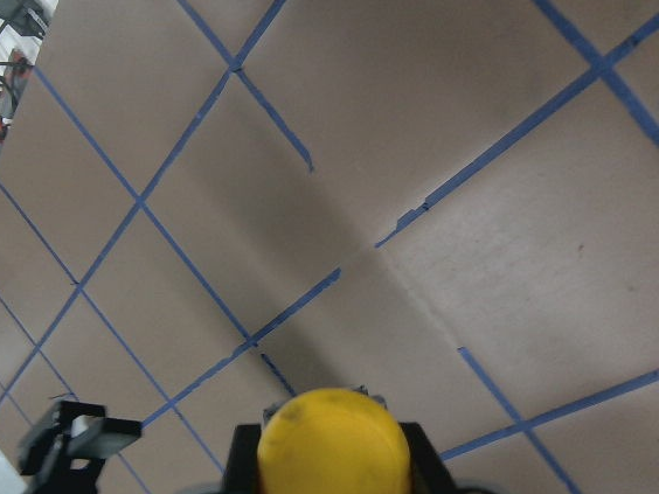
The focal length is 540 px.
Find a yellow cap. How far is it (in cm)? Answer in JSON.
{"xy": [333, 454], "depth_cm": 13.4}
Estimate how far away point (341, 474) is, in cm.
13.3
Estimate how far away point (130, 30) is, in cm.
62.7
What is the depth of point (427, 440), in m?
0.14
